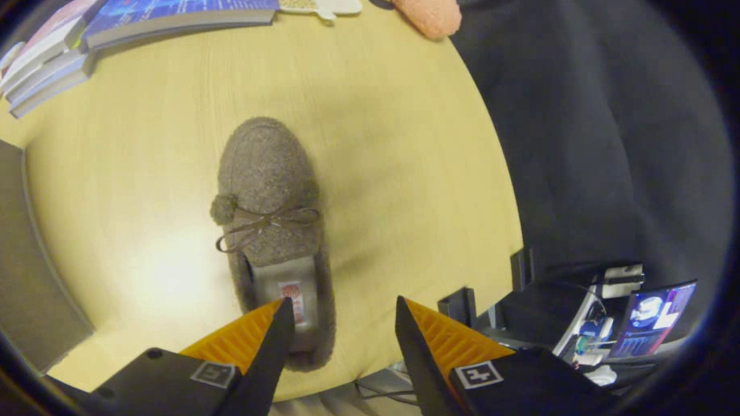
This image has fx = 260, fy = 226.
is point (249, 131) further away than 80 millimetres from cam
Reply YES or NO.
YES.
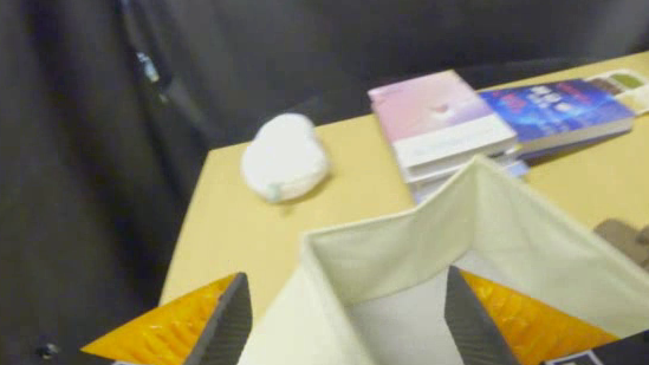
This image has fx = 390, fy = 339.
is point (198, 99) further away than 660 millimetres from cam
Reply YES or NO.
YES.
